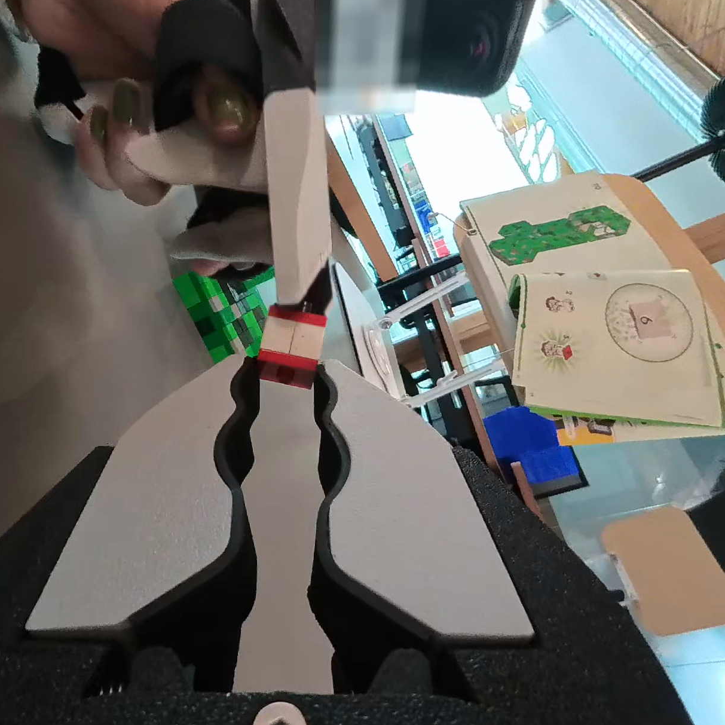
(1) In this photo, does the spot at (641, 253) lie less than 0.39m from the point the shot was taken from? Return JSON.
Solution: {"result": false}
(2) In this photo, does the spot at (625, 420) lie less than 0.4m from the point the shot was taken from? Return JSON.
Solution: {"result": false}
(3) In this photo, does the spot at (290, 311) lie less than 0.3m from the point the shot was taken from? Return JSON.
Solution: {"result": true}
(4) In this photo, does the spot at (351, 491) lie less than 0.06m from the point the shot was taken from? Return JSON.
Solution: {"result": false}
(5) In this photo, does the spot at (332, 415) lie less than 0.18m from the point the shot was taken from? Return JSON.
Solution: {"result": true}
(6) In this photo, does the spot at (116, 620) lie less than 0.024m from the point the shot was taken from? Return JSON.
Solution: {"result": false}
